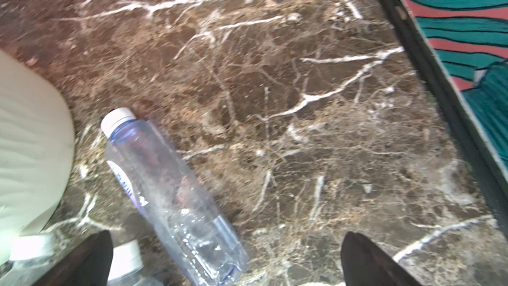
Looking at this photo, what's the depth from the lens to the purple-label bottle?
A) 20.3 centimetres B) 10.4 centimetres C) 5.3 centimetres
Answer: A
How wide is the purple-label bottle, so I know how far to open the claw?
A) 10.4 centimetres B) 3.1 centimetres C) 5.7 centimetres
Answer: C
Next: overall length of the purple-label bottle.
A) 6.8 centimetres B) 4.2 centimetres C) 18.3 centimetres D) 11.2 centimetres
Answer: C
